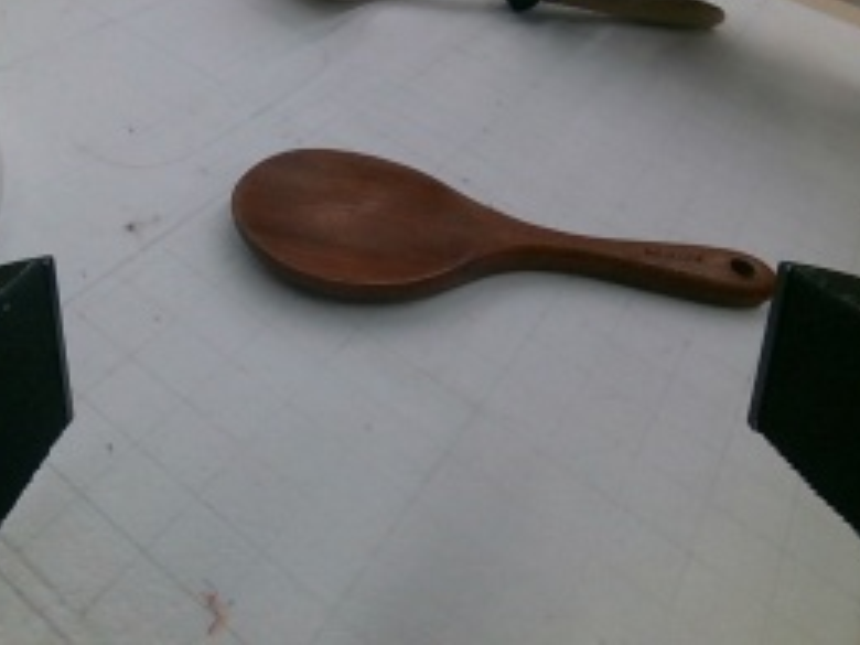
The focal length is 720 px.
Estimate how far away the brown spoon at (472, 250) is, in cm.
27.8
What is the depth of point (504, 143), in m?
0.34
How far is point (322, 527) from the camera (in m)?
0.20
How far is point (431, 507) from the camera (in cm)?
20.5
